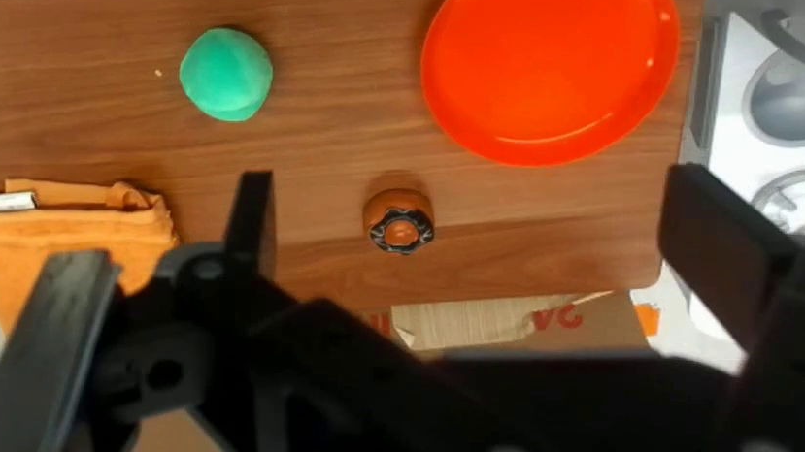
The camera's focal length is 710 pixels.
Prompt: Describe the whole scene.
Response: A wooden surface is seen from above, with a bright orange-red plate, a rounded green object and a small brown object with a dark scalloped ring on it. A folded orange cloth lies at the left, and printed cardboard shows beyond the lower edge of the surface. Dark gripper parts fill much of the foreground, and part of a white and silver item is visible at the right.

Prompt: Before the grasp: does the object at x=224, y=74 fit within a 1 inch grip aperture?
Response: no

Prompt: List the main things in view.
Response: Plate, green rounded object, small brown object with a dark ring, cloth, wooden surface, cardboard, gripper

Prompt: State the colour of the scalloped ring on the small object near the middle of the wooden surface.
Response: The scalloped ring is black.

